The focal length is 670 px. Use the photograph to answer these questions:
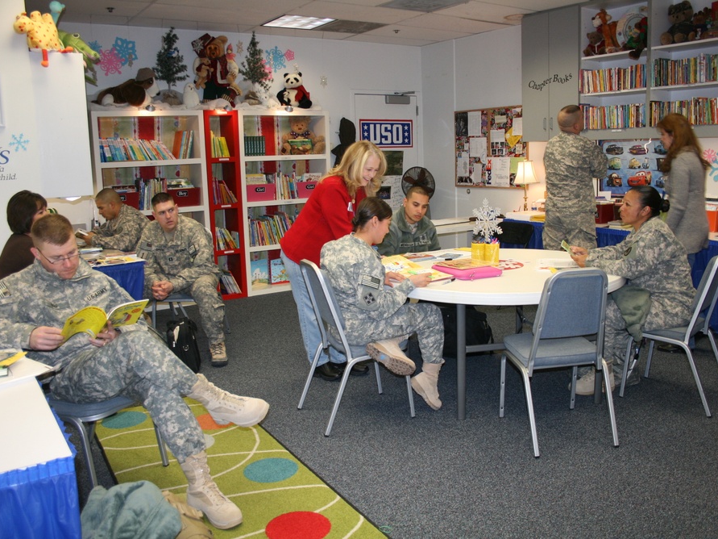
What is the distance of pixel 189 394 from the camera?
2.67m

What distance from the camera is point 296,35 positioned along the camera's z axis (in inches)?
274

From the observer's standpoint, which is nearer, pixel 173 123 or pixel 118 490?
pixel 118 490

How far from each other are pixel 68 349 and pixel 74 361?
10cm

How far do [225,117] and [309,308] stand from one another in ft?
11.0

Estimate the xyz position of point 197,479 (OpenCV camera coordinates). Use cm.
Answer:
(-60, 78, 249)

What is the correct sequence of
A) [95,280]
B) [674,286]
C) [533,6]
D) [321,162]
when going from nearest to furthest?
1. [95,280]
2. [674,286]
3. [533,6]
4. [321,162]

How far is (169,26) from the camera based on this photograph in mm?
6312

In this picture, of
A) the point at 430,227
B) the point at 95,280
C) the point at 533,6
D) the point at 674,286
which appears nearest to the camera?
the point at 95,280

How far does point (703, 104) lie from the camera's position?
5.01 m

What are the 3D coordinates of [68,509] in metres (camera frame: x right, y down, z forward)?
(-0.64, 0.53, 1.48)

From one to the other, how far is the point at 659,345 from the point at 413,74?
4680 mm

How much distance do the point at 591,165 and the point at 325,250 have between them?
9.57ft

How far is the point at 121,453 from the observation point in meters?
3.21

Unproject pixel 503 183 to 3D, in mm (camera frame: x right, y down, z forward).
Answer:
(1535, -913, 7050)

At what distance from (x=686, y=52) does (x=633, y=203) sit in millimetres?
2507

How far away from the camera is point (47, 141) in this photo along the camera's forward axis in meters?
4.16

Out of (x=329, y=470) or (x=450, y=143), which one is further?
(x=450, y=143)

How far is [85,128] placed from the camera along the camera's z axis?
434cm

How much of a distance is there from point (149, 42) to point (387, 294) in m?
4.41

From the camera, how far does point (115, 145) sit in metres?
5.95

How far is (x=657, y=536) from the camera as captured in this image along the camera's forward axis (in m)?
2.33

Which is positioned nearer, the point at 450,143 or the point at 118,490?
the point at 118,490
